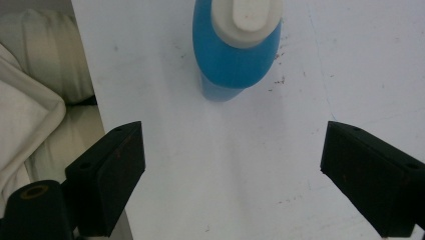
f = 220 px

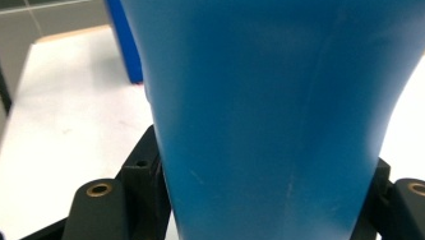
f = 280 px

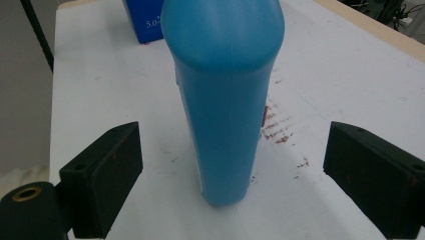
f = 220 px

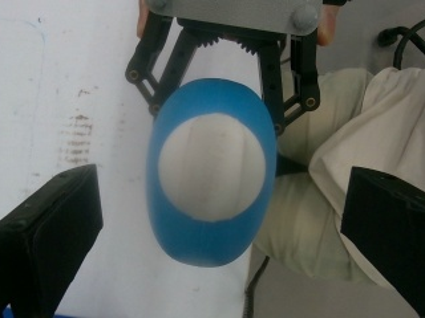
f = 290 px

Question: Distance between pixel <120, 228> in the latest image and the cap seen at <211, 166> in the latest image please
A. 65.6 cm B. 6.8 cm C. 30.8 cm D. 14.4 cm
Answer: C

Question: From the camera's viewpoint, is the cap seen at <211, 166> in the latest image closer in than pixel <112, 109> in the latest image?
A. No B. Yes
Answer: B

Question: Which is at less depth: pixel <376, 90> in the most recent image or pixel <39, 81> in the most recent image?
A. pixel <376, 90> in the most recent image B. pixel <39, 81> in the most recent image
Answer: B

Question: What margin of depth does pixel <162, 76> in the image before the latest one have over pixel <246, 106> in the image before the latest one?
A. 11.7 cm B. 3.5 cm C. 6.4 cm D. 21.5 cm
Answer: D

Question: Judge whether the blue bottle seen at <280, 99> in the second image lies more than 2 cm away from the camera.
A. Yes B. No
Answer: A

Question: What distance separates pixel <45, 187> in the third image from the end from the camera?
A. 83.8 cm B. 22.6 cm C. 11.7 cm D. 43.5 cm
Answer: B

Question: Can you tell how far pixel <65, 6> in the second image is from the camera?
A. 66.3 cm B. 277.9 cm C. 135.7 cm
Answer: B

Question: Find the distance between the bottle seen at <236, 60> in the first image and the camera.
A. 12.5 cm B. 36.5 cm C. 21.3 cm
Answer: A

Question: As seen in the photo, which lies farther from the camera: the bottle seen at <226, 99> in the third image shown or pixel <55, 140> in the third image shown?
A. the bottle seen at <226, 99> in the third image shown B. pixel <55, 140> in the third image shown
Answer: B

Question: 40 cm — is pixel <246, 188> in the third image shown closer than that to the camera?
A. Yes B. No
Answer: A

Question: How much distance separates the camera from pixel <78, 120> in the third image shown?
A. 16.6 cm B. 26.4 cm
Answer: B

